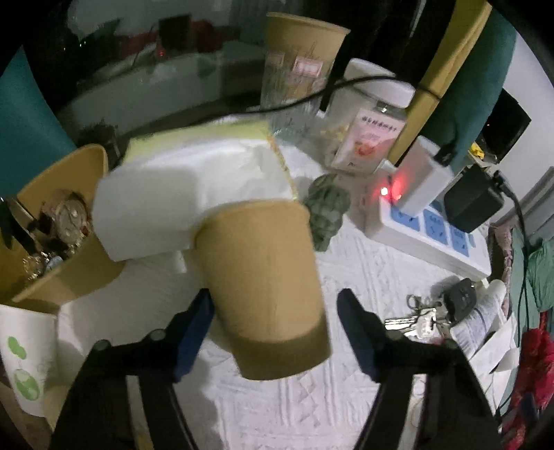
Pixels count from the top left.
<question>Give your best guess for how wide the tan paper cup located at (255, 249) is.
A: 5.2 cm
B: 3.2 cm
C: 8.5 cm</question>
<answer>A: 5.2 cm</answer>
<question>So how far away from us is the tan paper cup located at (255, 249) in this picture?
A: 9.0 cm
B: 16.4 cm
C: 4.9 cm</question>
<answer>A: 9.0 cm</answer>
